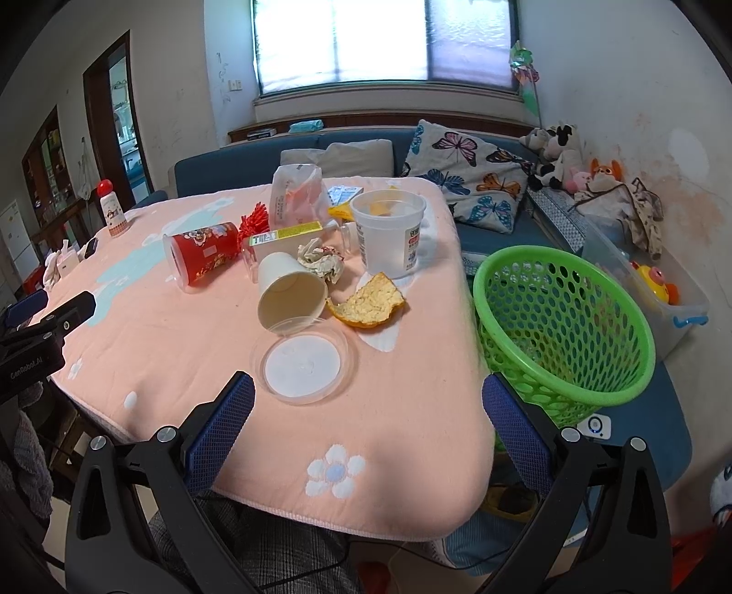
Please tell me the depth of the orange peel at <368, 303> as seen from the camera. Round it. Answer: ~31 cm
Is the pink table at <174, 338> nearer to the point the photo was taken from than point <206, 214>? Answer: Yes
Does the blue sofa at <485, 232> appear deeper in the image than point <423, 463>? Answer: Yes
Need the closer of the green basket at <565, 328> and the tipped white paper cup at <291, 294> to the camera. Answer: The tipped white paper cup
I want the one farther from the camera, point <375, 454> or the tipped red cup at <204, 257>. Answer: The tipped red cup at <204, 257>
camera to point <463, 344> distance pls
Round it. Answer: ~27 cm
